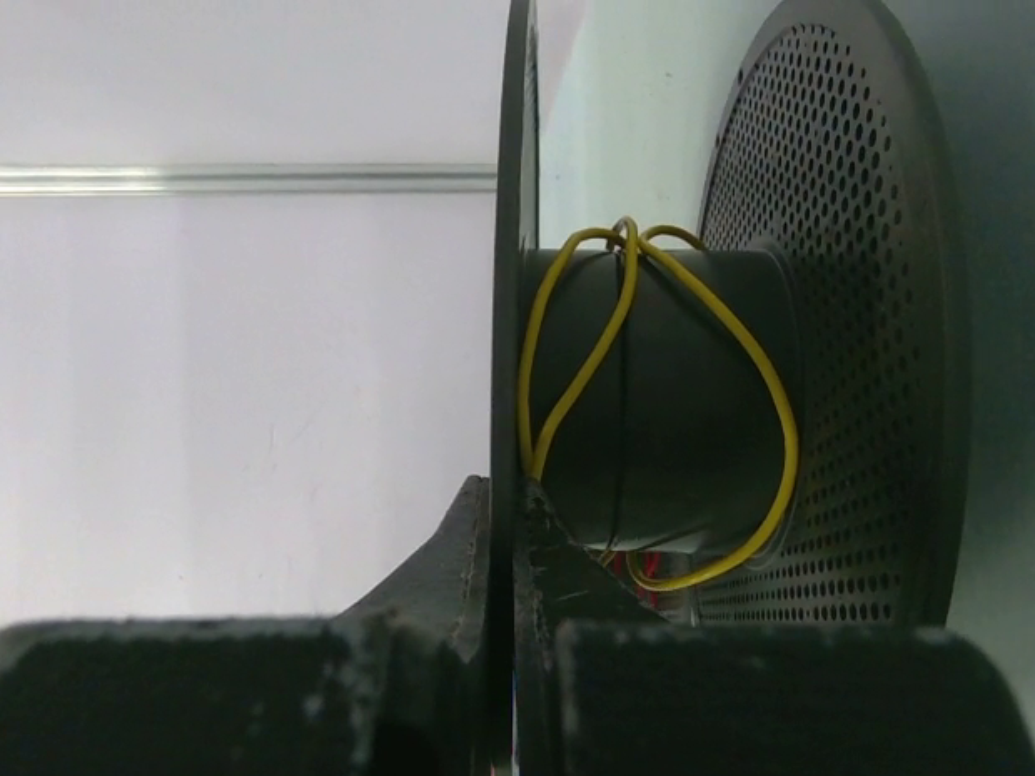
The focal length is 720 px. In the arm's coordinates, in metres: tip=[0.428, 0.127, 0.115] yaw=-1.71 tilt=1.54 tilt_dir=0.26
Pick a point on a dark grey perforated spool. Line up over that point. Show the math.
Dark grey perforated spool: pixel (827, 179)
Where the gripper would land: (827, 489)
Offset right in the image ≈ 0.018 m
Offset up in the image ≈ 0.065 m
Image right, in the arm's axes = (cos(yaw), sin(yaw)) = (cos(-1.71), sin(-1.71)) = (-0.139, -0.990)
Image up, in the arm's axes = (-sin(yaw), cos(yaw)) = (0.990, -0.139)
Move = offset right × image right + offset up × image up = 0.018 × (-0.139, -0.990) + 0.065 × (0.990, -0.139) = (0.062, -0.027) m
New position = tip + move = (0.428, 0.127) + (0.062, -0.027) = (0.490, 0.100) m
Distance to move = √(0.062² + (-0.027)²) = 0.068 m
Already lined up (within 0.02 m)? 0.068 ≥ 0.02, so no
